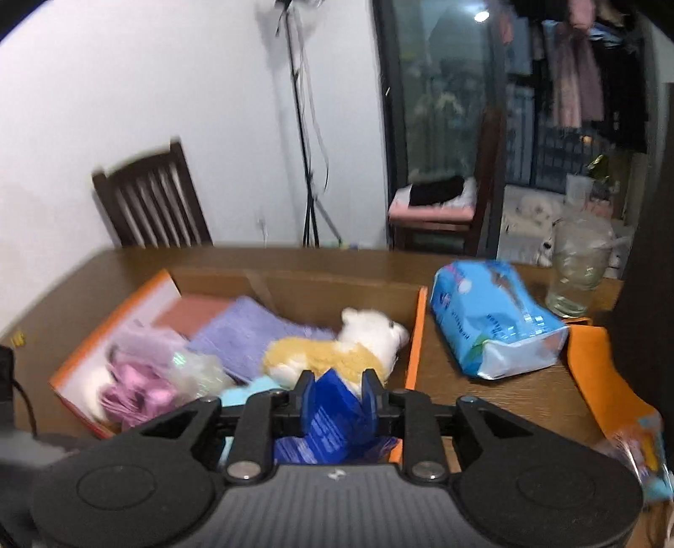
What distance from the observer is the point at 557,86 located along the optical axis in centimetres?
164.3

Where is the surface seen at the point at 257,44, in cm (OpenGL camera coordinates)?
(-42.9, 138.6, -119.7)

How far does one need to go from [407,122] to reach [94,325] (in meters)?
1.711

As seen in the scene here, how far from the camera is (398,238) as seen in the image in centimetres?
143.9

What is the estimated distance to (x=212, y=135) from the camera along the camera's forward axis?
112.4 centimetres

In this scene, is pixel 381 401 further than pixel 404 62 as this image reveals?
No

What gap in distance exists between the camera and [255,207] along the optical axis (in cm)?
152.4

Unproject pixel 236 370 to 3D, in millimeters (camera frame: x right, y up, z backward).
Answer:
(-96, -61, -281)

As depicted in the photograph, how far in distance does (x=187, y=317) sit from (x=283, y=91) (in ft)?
5.355

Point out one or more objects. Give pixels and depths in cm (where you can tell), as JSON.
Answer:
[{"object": "open cardboard box", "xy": [294, 291], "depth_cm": 32.7}, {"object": "lamp stand", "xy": [306, 169], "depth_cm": 154.5}, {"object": "purple cloth", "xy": [249, 332], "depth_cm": 29.9}, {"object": "dark blue crinkly packet", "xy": [332, 418], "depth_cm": 13.5}, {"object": "glass jar", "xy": [576, 270]}, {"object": "dark chair", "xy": [151, 201], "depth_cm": 85.7}]

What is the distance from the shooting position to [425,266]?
16.99 inches

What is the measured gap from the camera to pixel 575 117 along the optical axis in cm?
162.4

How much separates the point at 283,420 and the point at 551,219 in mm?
2773

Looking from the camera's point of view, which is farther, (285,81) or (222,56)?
(285,81)

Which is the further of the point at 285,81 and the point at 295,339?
the point at 285,81

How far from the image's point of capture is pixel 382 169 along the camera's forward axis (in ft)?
5.213

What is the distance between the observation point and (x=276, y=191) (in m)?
1.676

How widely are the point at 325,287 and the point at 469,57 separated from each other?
5.591 feet
